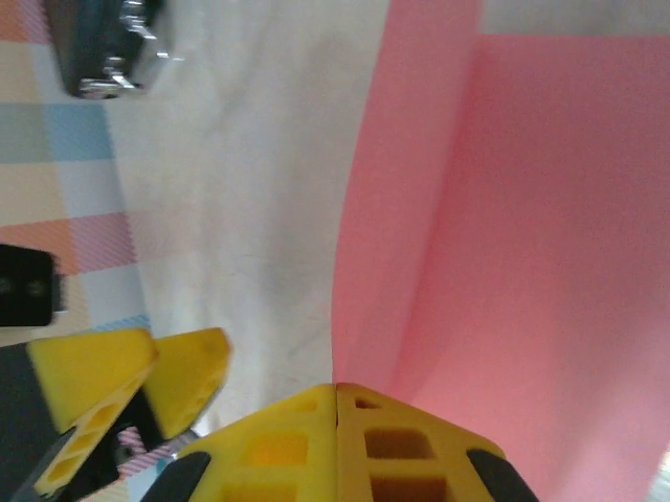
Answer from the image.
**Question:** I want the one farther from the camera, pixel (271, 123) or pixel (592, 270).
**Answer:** Pixel (271, 123).

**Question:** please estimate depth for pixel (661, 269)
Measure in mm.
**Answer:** 121 mm.

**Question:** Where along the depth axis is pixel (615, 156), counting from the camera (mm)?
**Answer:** 125 mm.

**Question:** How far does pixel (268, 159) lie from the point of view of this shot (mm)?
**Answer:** 280 mm.

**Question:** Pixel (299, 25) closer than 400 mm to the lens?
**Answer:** Yes.

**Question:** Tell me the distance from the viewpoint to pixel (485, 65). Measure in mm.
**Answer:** 152 mm.

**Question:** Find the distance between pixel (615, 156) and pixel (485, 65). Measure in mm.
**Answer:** 57 mm.

